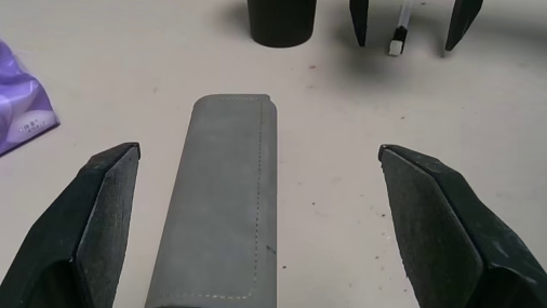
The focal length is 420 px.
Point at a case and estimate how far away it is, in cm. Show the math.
Location: (221, 195)
Opposite edges: (168, 207), (275, 208)
Span in pixels = √((275 - 168)² + (208 - 207)²) = 107 px
True span ≈ 5.6 cm
Depth = focal length × true span / span in pixels = 420 × 5.6 / 107 = 22.0 cm
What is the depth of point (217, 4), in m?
0.473
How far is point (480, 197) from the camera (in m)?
0.239
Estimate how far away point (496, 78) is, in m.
0.324
